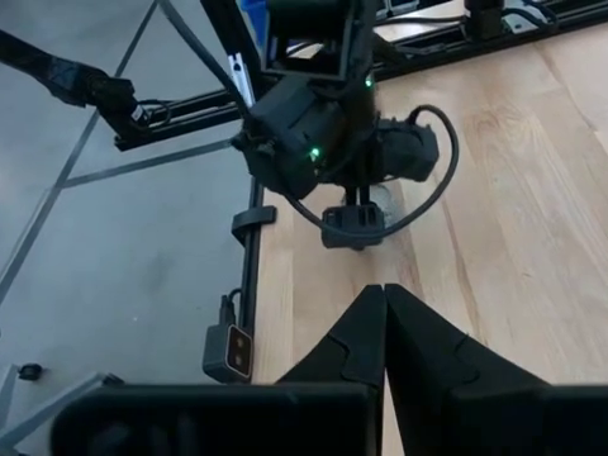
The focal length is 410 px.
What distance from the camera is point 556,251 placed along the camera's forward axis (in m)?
0.386

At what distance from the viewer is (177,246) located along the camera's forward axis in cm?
178.8

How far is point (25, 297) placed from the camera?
6.233 feet

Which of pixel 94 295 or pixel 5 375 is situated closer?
pixel 5 375

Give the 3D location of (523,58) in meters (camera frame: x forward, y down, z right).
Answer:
(0.570, -0.247, 0.321)

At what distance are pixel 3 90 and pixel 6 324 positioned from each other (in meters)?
2.542

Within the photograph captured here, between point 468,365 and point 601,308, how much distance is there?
373mm

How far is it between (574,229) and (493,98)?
234mm

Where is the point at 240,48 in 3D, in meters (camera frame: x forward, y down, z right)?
(0.602, -0.259, -0.091)

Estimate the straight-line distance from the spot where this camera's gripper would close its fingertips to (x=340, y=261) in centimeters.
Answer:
35.8

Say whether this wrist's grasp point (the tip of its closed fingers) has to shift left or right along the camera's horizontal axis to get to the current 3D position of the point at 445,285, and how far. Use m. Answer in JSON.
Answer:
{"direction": "right", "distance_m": 0.123}

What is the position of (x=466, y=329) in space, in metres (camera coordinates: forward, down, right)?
(0.371, 0.096, 0.153)

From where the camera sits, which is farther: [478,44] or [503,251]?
[478,44]

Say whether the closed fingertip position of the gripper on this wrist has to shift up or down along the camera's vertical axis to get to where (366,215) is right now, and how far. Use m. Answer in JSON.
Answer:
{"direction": "up", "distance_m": 0.030}

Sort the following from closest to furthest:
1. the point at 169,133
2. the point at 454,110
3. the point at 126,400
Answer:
1. the point at 126,400
2. the point at 454,110
3. the point at 169,133

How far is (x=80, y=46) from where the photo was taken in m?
3.511

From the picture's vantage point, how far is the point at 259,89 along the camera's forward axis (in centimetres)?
65.2

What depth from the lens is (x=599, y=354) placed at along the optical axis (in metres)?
0.320

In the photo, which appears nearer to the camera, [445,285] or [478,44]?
[445,285]

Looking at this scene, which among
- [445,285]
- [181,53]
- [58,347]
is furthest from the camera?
[181,53]

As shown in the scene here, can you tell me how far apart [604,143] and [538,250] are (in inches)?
6.67

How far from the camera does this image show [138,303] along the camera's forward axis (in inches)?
65.47

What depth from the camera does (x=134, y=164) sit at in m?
2.283

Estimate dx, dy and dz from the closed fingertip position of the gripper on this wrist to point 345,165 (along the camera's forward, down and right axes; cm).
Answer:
(25.8, -7.5, 1.7)

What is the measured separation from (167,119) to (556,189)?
61.8 cm

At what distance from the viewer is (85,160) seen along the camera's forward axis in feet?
8.082

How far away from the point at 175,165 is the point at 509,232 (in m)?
1.974
